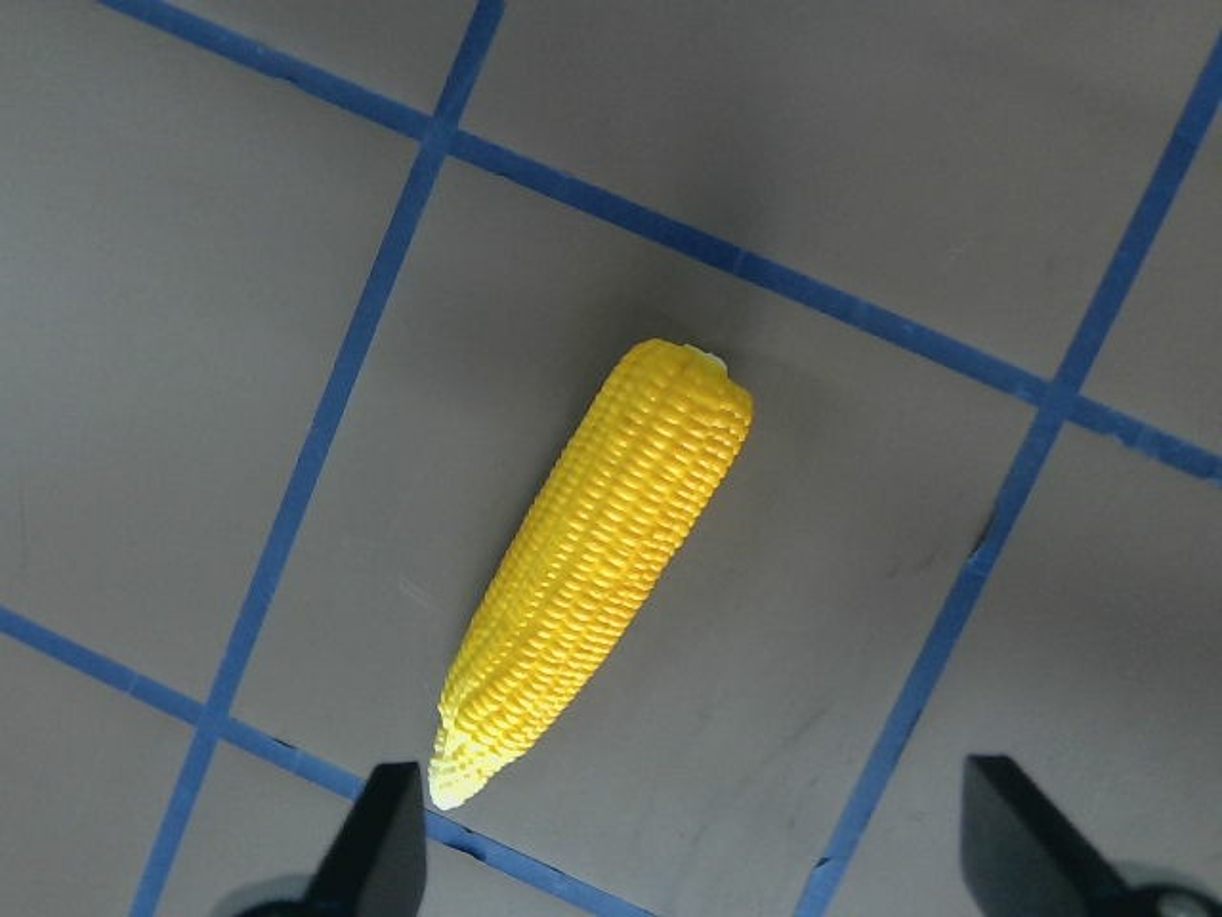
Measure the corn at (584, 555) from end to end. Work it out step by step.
True size ≈ 18.2 cm
Opposite edges: (434, 797), (710, 355)
Size in pixels = √((710 - 434)² + (797 - 355)²) = 521 px
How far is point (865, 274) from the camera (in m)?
0.31
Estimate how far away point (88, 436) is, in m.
0.34
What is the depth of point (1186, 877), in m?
0.32
